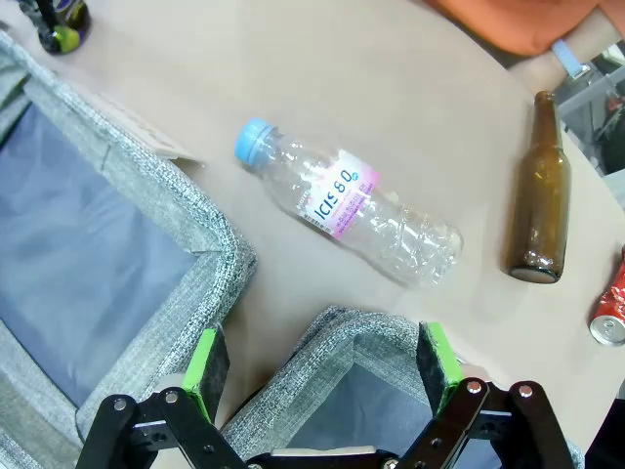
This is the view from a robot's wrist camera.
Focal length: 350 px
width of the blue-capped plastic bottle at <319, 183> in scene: 2.2 inches
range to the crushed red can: 10.6 inches
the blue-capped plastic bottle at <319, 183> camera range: 9.4 inches
